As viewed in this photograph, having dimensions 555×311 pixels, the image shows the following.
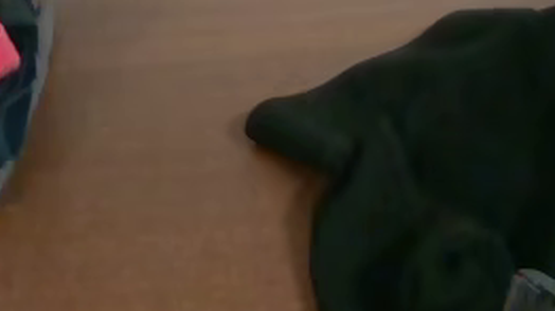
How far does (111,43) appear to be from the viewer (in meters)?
0.505

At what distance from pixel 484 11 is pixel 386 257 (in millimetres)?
245

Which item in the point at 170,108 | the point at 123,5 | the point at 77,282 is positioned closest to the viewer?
the point at 77,282

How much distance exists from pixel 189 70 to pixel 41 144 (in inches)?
4.65

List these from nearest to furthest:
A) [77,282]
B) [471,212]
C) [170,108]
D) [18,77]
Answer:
1. [77,282]
2. [471,212]
3. [18,77]
4. [170,108]

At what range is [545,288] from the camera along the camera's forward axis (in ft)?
0.312

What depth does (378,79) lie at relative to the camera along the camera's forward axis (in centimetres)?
42.8

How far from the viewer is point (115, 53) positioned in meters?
0.493

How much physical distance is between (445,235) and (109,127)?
207mm

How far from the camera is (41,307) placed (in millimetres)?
311

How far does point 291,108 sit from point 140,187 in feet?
0.331

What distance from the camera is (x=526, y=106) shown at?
1.339 feet

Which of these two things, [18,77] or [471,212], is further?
[18,77]

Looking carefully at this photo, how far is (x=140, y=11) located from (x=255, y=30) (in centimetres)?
10.2

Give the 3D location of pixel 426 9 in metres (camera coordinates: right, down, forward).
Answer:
(0.112, -0.113, 0.538)

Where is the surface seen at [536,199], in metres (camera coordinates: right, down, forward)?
(0.122, 0.020, 0.356)

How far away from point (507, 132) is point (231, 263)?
0.168 m

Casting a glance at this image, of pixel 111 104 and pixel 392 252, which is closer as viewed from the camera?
pixel 392 252

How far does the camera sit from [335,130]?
15.45 inches

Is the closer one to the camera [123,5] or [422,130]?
[422,130]

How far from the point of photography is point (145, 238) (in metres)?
0.346

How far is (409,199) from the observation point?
354 millimetres

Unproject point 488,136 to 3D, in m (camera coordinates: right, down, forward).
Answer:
(0.111, -0.012, 0.391)
